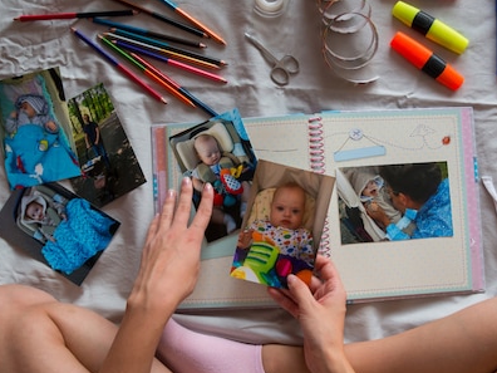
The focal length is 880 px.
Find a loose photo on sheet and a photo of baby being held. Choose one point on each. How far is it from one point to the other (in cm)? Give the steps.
Loose photo on sheet: at (57, 229), depth ≈ 116.5 cm
Photo of baby being held: at (281, 225), depth ≈ 110.3 cm
Difference in the image plane ≈ 30.1 cm
Depth difference = 116.5 − 110.3 = 6.2 cm
Total distance = √(difference in the image plane² + depth difference²) = √(30.1² + 6.2²) = 30.7 cm
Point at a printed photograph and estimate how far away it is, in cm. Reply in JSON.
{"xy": [219, 168], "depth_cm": 113.0}
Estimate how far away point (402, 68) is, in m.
1.173
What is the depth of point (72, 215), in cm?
116.4
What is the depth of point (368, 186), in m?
1.157
